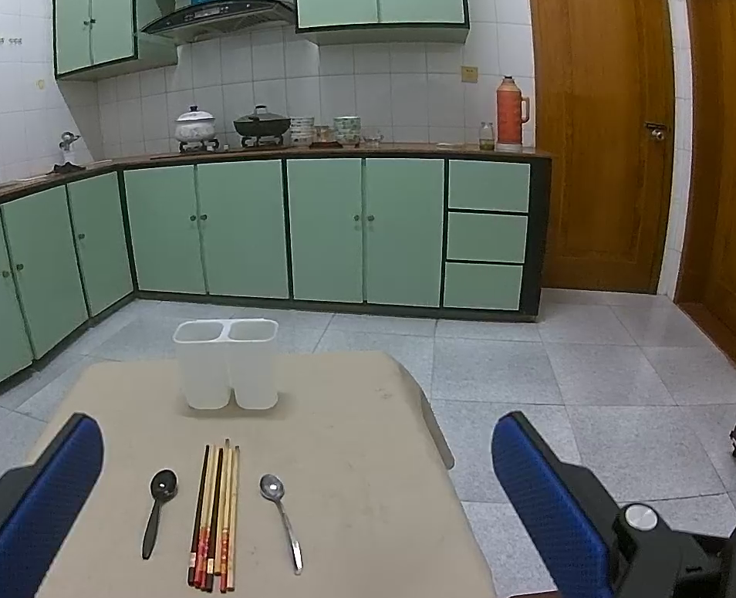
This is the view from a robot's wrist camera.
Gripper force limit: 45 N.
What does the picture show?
A kitchen with green cabinets and, in front, a table holding two spoons, a bunch of chopsticks and a white two-compartment container, with blue gripper fingers at the edges.

Which of the two, the metal spoon at pixel x=283, y=518 or the surface at x=391, y=424, is further from the camera?
The surface at x=391, y=424, it's more distant.

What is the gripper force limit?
The gripper force limit is 45 N.

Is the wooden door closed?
Yes, it looks closed.

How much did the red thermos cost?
Can't tell from the photo.

